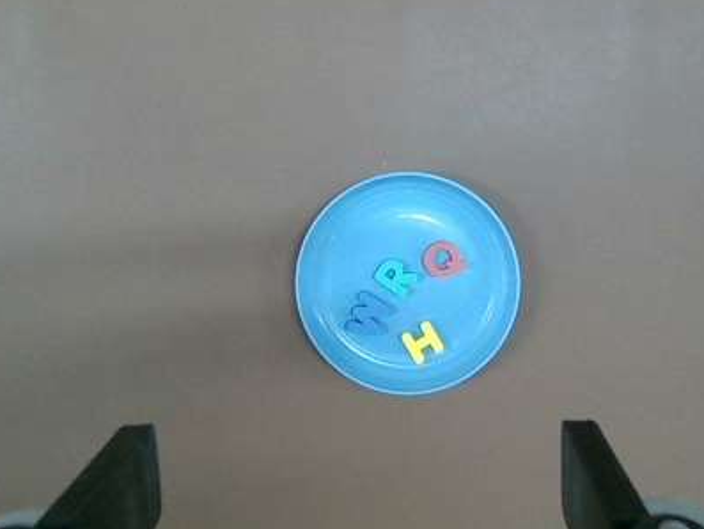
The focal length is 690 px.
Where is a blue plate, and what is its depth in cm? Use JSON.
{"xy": [408, 272], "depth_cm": 62.1}
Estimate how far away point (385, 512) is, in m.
0.640
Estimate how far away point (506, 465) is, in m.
0.636
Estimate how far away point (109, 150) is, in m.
0.626
